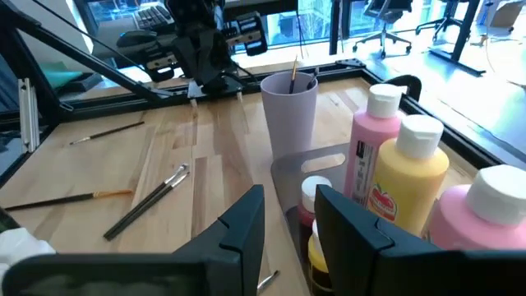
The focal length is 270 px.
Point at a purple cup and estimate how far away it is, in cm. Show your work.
Pixel: (289, 108)
Endpoints: (265, 118), (314, 109)
Apparent size = √((314 − 265)² + (118 − 109)²) = 50 px
True size ≈ 6.9 cm
Depth = focal length × true size / apparent size = 270 × 6.9 / 50 = 37.3 cm
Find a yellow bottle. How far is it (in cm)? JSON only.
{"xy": [412, 160], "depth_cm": 19.3}
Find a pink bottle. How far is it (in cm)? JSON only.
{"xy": [376, 120], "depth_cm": 24.0}
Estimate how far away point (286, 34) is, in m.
3.53
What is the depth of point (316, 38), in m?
3.49
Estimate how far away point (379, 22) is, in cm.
340.5
